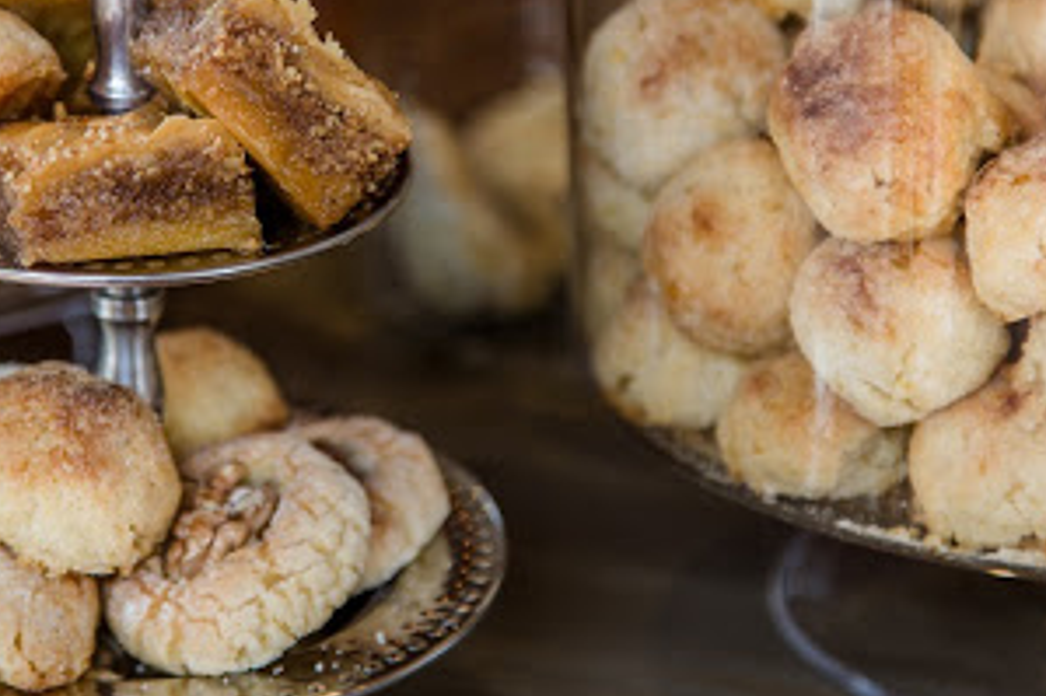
**What's the range from the camera to the silver tiered stand at [131, 292] (cm)?**
80.2 centimeters

**How far does the camera sit from the round cookie at [246, 561] (cm)?**
77.2 centimeters

**checking depth order, the surface at [463, 302] or the cinnamon-dusted pastry at [113, 187] nearer the camera?**
the cinnamon-dusted pastry at [113, 187]

**I'd like the distance from the camera to the surface at [141, 438]. I need it in cm.**
77.4 centimeters

**is the surface at [1019, 414] further away than 200 centimeters from cam
Write 1 for yes and 0 for no.**
0

**Does the surface at [967, 547] fall at a range of less than 100 centimeters from the camera? Write 1 for yes and 0 for no.**
1

